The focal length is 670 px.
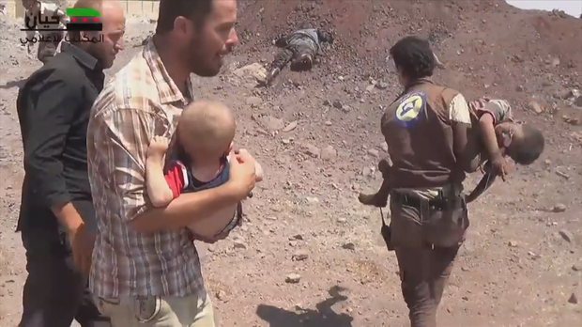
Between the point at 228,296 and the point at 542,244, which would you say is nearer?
the point at 228,296

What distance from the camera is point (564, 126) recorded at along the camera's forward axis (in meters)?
8.27

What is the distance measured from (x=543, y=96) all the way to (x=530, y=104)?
1.15ft

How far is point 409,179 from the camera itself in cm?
345

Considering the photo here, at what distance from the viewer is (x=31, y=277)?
8.86 feet

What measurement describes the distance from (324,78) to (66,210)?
703 centimetres

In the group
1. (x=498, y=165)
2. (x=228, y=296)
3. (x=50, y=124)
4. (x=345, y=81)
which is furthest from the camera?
(x=345, y=81)

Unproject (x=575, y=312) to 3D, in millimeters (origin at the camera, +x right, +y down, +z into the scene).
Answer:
(2007, 1048, 4723)

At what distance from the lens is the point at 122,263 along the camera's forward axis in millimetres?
1835

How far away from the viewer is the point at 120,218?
5.83 feet

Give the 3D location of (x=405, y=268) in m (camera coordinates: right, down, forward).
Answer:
(0.61, 0.56, 3.57)

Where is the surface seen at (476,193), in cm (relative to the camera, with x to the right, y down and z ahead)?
(102, 16, 370)

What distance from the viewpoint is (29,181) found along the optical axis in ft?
8.35

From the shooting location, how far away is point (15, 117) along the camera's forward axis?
26.6 ft

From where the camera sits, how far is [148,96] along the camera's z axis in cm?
172

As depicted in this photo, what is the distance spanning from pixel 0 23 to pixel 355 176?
994cm

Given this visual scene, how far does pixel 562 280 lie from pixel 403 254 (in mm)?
2305

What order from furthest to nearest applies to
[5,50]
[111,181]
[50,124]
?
1. [5,50]
2. [50,124]
3. [111,181]

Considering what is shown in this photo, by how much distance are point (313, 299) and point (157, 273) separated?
3054mm

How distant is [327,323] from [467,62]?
614 centimetres

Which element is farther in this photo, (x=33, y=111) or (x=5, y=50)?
(x=5, y=50)

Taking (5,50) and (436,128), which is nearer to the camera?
(436,128)

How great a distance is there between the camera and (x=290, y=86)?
8.96 metres
